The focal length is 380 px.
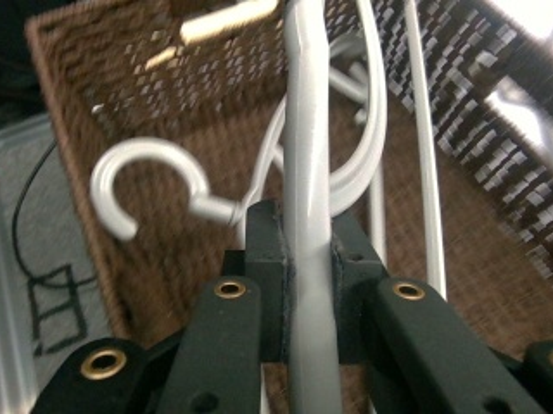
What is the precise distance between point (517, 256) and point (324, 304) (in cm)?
25.7

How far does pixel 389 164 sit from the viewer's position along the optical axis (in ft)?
1.027

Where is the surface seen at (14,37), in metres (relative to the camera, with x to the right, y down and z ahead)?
(-0.744, -0.484, 1.031)

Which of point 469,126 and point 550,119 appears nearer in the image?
point 550,119

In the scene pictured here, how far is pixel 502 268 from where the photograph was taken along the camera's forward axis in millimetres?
276

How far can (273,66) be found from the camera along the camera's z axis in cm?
34.3

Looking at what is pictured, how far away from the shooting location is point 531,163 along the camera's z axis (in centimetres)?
25.1

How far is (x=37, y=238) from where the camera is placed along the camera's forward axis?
1031 mm

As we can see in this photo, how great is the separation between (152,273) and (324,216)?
0.204 m

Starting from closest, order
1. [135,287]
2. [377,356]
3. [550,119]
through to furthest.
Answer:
[377,356]
[135,287]
[550,119]

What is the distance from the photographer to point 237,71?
328mm

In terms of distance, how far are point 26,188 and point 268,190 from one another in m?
1.096

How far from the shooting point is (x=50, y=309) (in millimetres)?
953

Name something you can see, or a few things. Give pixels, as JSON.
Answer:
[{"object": "pale grey plastic hanger", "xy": [308, 173]}]

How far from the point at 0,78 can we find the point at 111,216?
1.203 metres

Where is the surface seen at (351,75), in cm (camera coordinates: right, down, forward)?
(6.8, -12.0, 34.4)

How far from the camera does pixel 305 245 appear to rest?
0.292ft

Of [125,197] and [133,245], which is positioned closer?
[133,245]
